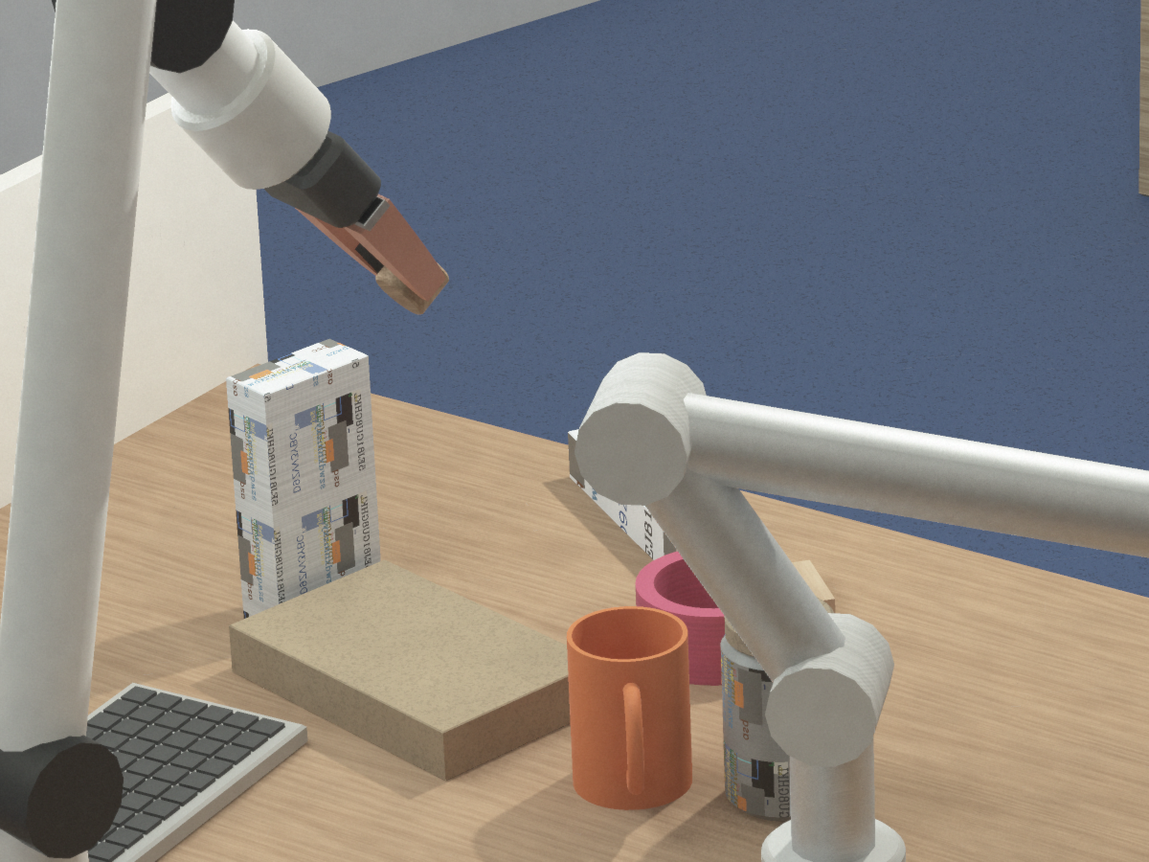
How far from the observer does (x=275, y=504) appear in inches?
123.31

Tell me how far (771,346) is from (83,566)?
8.822 ft

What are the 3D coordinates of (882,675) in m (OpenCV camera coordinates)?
(0.173, 0.137, 2.790)

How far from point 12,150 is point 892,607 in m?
2.740

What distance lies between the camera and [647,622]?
9.769 ft

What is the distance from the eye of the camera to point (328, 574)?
10.438 feet

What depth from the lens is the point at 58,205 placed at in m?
2.549

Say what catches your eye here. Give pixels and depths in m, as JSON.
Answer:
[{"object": "mug", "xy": [629, 708], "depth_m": 2.899}]

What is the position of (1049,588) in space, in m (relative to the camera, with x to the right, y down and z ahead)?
(0.306, 0.101, 3.200)

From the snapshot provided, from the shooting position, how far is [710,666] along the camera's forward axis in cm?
309.0

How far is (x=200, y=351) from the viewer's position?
11.538 feet

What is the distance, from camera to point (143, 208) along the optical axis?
3428 mm

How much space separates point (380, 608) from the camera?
10.286ft

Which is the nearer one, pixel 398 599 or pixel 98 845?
pixel 98 845

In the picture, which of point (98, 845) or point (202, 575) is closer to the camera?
point (98, 845)

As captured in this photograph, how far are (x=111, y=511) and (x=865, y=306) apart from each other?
2081 millimetres

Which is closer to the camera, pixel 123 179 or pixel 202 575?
pixel 123 179

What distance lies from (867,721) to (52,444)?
19.49 inches
